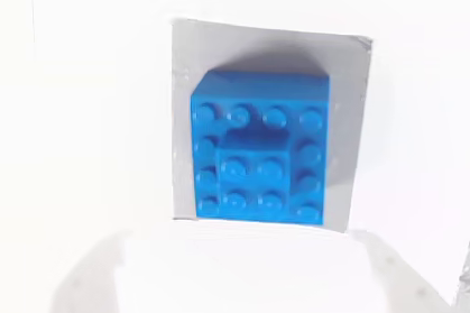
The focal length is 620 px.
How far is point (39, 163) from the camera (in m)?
0.175
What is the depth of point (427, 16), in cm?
14.9
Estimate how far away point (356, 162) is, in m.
0.166
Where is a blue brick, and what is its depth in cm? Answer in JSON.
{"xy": [261, 147], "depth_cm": 13.7}
